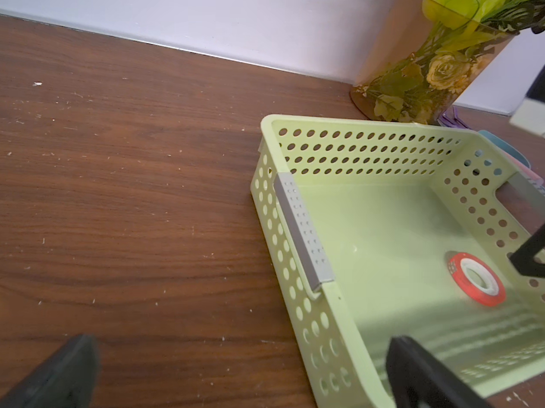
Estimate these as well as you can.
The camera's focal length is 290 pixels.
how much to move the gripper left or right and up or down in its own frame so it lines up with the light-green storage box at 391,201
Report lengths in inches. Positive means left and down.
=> -7.2, 3.9
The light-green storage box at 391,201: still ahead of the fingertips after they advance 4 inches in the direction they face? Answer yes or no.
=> yes
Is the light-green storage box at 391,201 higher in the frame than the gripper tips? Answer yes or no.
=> yes
